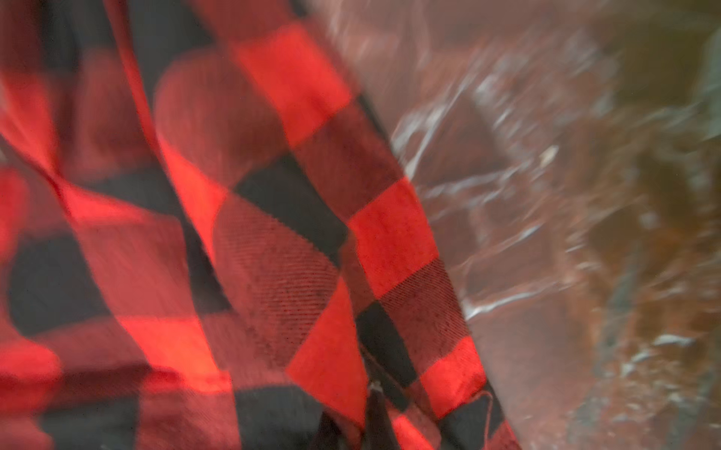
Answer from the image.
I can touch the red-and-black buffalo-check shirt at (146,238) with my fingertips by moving 9 cm left, 3 cm up and 3 cm forward.
